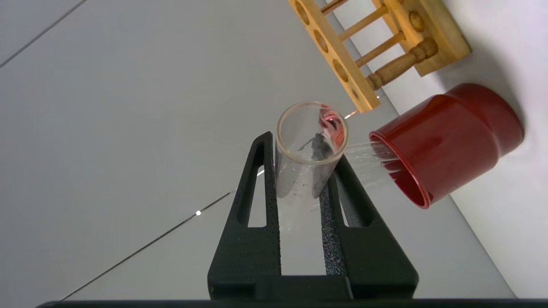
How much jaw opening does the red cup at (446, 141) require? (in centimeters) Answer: 7.5
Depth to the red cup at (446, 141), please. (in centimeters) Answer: 21.3
